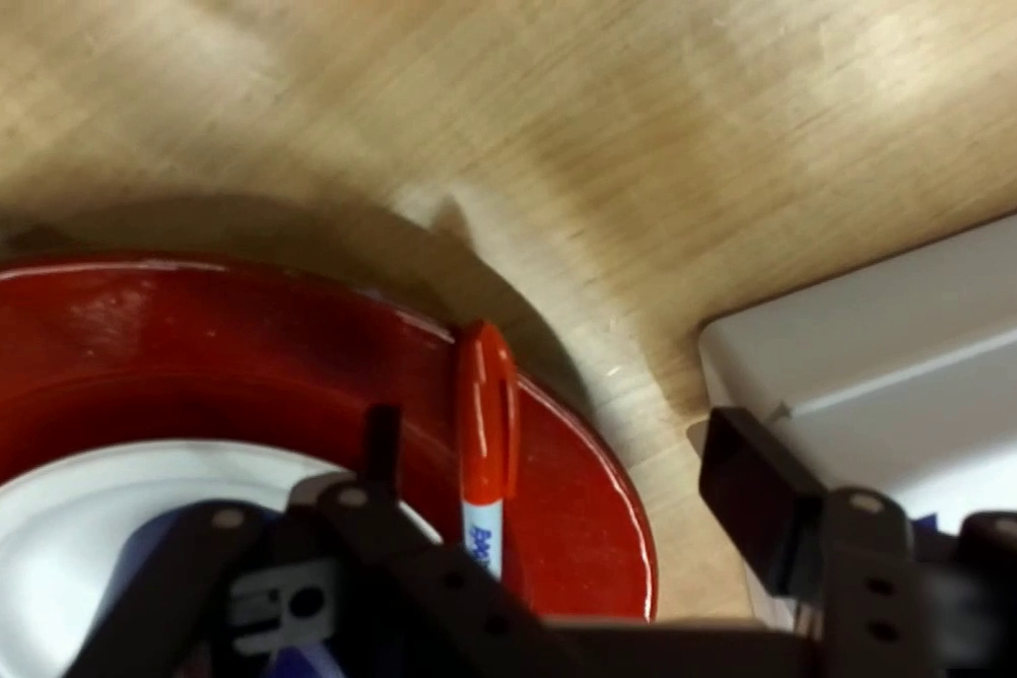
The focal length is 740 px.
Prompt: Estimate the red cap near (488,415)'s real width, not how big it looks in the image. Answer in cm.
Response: 1.4cm

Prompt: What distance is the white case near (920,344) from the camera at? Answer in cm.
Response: 15.2cm

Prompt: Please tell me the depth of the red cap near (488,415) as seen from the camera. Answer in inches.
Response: 6.5in

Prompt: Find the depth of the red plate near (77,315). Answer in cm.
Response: 15.2cm

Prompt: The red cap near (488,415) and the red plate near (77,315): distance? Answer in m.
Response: 0.089m

